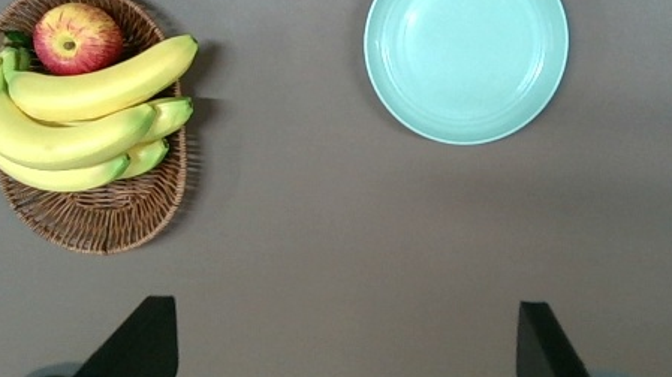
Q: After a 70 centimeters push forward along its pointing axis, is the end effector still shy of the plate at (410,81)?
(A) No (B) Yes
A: A
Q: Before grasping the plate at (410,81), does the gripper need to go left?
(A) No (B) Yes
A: A
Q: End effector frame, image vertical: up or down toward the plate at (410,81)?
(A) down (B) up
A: B
